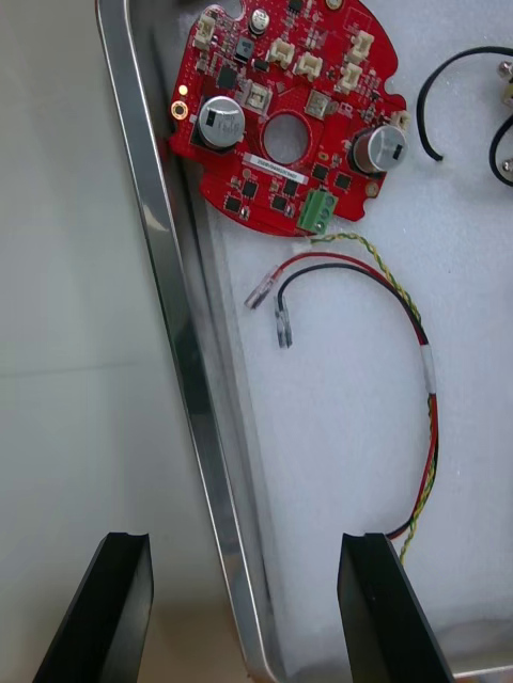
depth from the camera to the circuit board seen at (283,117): 16 cm
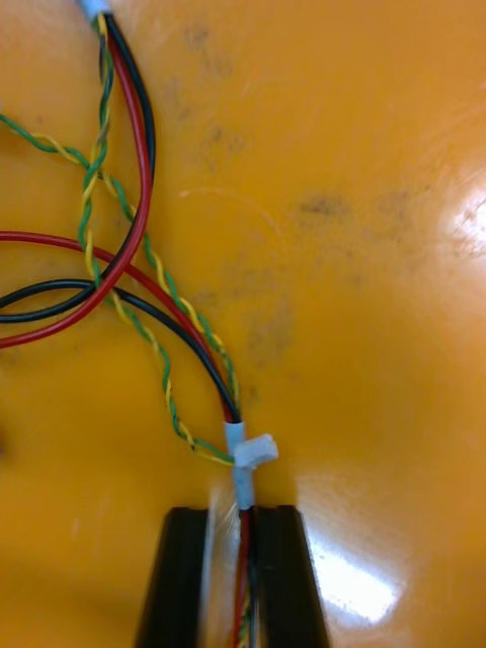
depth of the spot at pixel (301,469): 9 cm
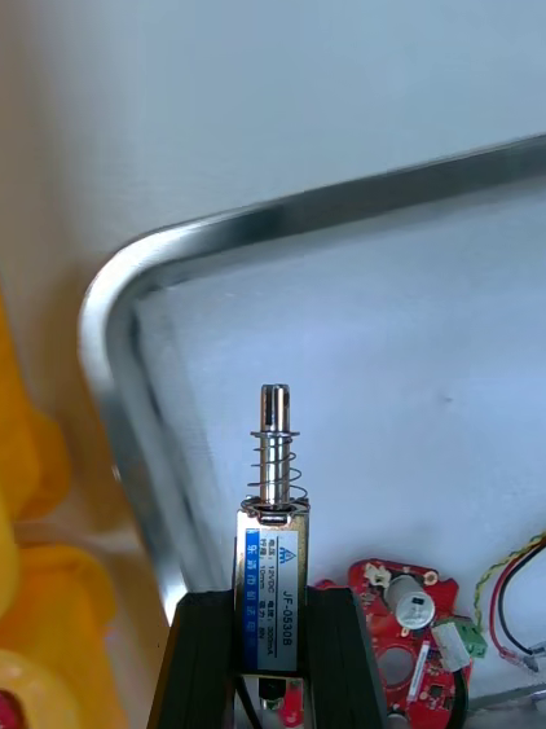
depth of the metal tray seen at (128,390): 17 cm
